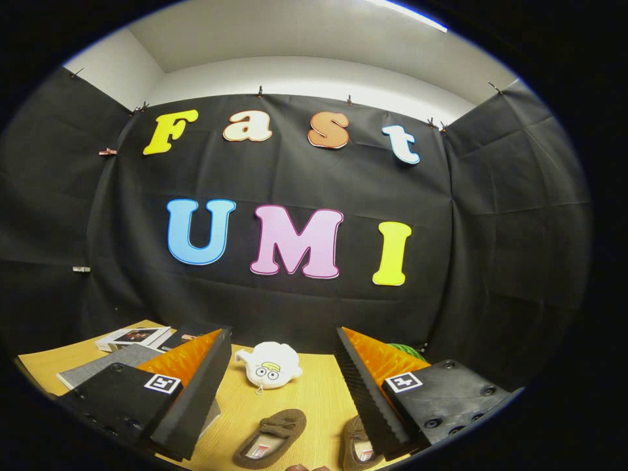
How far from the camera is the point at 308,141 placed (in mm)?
886

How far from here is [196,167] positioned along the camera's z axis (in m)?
0.79

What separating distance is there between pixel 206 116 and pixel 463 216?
1440 mm

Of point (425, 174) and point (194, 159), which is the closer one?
point (194, 159)

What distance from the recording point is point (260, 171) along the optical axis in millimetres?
837

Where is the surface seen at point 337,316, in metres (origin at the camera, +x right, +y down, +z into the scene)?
(0.102, 0.377, 0.815)

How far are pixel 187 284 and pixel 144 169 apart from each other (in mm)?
673

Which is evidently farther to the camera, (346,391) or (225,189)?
(225,189)

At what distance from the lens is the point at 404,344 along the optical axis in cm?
85.6

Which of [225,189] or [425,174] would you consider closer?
[225,189]

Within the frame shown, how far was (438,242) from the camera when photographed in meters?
0.94

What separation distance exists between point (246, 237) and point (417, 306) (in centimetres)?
84.6

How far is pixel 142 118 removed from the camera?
75.8cm

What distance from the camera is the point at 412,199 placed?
0.94m

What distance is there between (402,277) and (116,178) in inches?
58.52

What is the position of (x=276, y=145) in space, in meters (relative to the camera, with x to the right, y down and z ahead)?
(-0.153, -0.454, 0.855)

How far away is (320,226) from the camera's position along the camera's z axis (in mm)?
849
